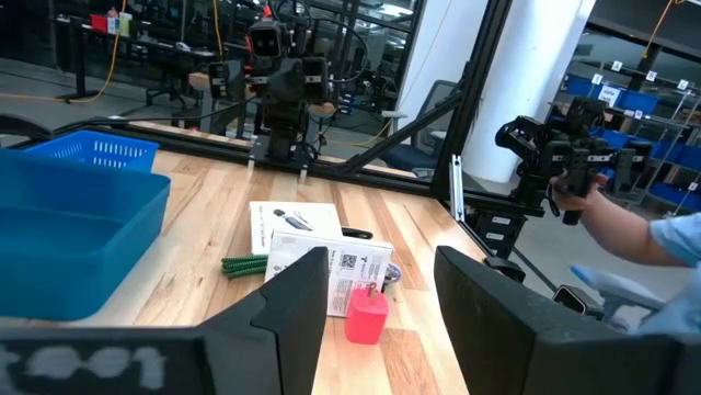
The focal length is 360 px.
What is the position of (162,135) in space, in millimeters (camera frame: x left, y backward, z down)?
(402, -745, -138)

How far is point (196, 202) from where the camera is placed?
530 millimetres

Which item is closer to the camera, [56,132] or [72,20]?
[56,132]

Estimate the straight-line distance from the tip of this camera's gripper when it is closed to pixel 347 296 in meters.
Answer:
0.248

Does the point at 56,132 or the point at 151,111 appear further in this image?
the point at 151,111

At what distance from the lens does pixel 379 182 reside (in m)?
0.793

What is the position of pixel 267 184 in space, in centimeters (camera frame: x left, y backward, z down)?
(15.9, -66.4, -3.0)

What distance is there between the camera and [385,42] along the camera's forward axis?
14.320 ft

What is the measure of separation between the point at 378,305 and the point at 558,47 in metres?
4.799

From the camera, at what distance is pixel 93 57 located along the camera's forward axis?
4124 millimetres

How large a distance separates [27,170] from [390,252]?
0.418 meters

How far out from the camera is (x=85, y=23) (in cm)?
361.1

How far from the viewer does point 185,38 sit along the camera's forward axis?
3.835 m

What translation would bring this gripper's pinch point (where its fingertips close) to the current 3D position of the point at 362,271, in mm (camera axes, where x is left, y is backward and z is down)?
(1, -226, 47)

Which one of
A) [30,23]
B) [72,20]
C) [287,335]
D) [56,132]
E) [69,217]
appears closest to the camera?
[287,335]

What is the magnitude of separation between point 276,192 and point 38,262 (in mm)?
399

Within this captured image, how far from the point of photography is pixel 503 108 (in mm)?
4370

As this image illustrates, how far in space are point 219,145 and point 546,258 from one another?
2.984m

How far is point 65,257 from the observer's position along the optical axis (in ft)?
0.847

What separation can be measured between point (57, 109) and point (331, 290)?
4.202 meters

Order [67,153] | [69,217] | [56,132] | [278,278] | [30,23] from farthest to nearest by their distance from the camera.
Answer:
[30,23] → [56,132] → [67,153] → [69,217] → [278,278]

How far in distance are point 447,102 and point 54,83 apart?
502.3 cm

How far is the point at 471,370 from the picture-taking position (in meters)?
0.083

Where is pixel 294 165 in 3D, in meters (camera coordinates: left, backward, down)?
(0.123, -0.747, -0.075)

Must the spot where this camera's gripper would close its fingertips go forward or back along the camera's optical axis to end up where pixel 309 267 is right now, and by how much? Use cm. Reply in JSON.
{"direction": "back", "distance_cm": 2.1}

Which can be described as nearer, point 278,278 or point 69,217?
point 278,278

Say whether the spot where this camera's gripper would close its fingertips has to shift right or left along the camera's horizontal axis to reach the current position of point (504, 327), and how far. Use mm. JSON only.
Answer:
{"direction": "right", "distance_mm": 19}
